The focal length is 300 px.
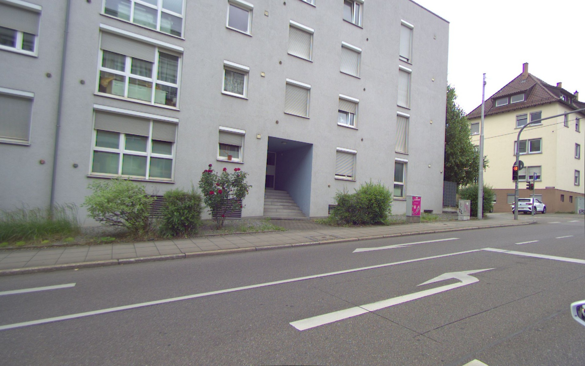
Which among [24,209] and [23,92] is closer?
[24,209]

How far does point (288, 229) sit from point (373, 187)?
4884 mm

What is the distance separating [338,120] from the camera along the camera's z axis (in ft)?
52.8

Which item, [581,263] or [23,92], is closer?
[581,263]

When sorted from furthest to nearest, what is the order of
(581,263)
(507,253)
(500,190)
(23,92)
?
(500,190) → (23,92) → (507,253) → (581,263)

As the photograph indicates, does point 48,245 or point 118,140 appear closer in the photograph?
point 48,245

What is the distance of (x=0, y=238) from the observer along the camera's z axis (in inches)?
304

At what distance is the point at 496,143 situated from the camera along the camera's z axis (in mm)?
35693

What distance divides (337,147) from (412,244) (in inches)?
313

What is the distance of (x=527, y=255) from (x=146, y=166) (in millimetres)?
12091

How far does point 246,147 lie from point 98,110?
5.54m

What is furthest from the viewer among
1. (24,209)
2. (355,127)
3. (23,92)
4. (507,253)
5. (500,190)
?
(500,190)

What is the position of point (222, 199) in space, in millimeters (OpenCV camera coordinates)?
(-2679, 503, 11166)

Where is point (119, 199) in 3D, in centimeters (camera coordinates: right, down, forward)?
(-496, 38, 851)

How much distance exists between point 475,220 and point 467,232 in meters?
4.45

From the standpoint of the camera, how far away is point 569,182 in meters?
33.3

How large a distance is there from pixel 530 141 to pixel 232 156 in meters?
38.3

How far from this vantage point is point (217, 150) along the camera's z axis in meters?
12.8

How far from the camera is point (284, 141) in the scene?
15.5 m

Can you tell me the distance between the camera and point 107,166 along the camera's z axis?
10.8 metres

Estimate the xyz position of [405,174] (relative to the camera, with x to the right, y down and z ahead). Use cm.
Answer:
(690, -67, 1862)

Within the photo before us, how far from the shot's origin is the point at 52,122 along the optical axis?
9.77m

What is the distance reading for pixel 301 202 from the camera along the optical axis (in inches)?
609
